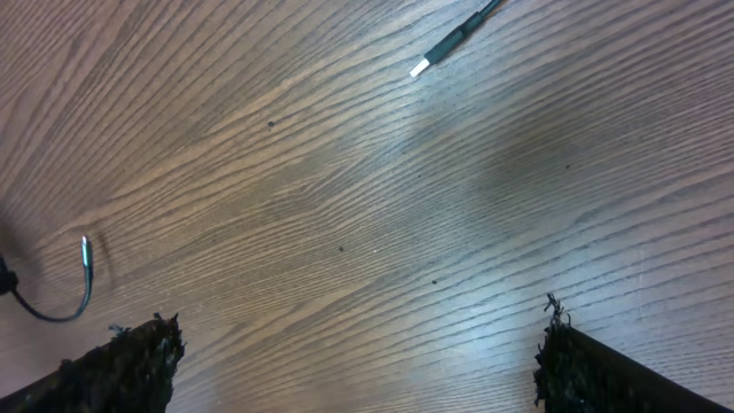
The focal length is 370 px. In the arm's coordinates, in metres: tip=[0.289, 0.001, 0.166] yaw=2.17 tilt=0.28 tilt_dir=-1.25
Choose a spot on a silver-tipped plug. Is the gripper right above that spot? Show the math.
Silver-tipped plug: at (442, 52)
Going straight down, the gripper lands at: (434, 171)
Error right in the image: about -0.001 m
Error up in the image: about 0.075 m
Image right, in the arm's axes = (cos(yaw), sin(yaw)) = (cos(2.17), sin(2.17)) = (-0.564, 0.826)
Image up, in the arm's axes = (-sin(yaw), cos(yaw)) = (-0.826, -0.564)
Move = error right * image right + error up * image up = -0.001 * (-0.564, 0.826) + 0.075 * (-0.826, -0.564) = (-0.061, -0.043) m
New position = tip + move = (0.289, 0.001) + (-0.061, -0.043) = (0.228, -0.042) m
Length of the move = sqrt((-0.061)^2 + (-0.043)^2) = 0.075 m
Lined up (within 0.02 m)? 0.075 >= 0.02, so no
